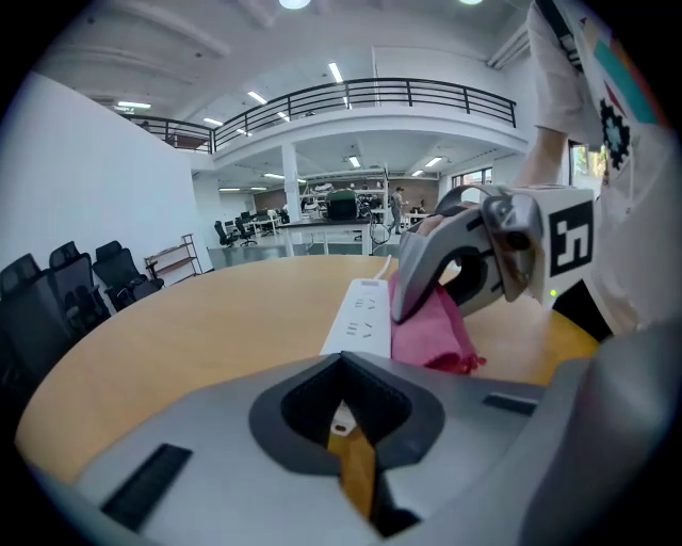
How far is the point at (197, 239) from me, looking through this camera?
217 centimeters
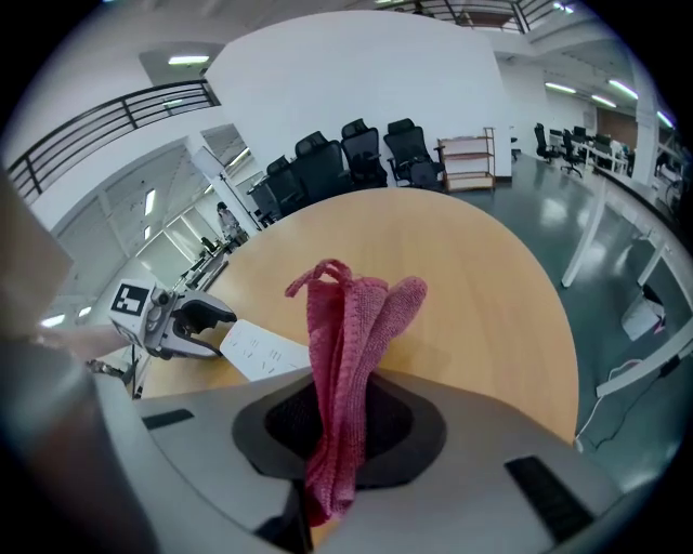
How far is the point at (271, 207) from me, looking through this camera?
217 centimeters
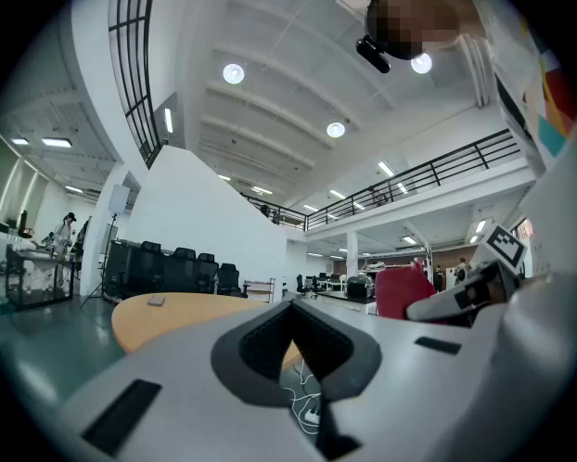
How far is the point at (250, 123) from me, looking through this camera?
496 centimeters
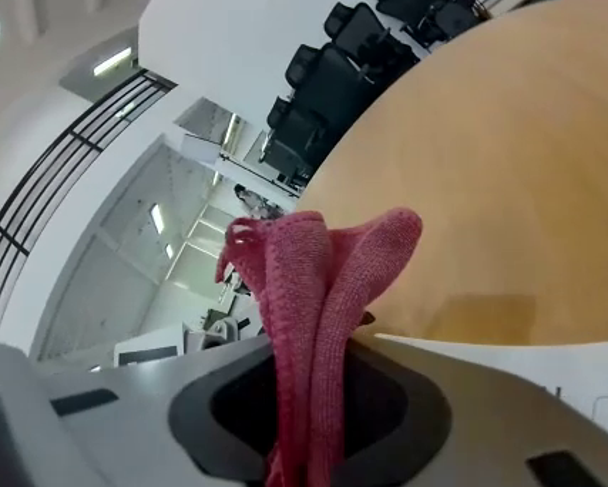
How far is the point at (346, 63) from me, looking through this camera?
122 centimeters
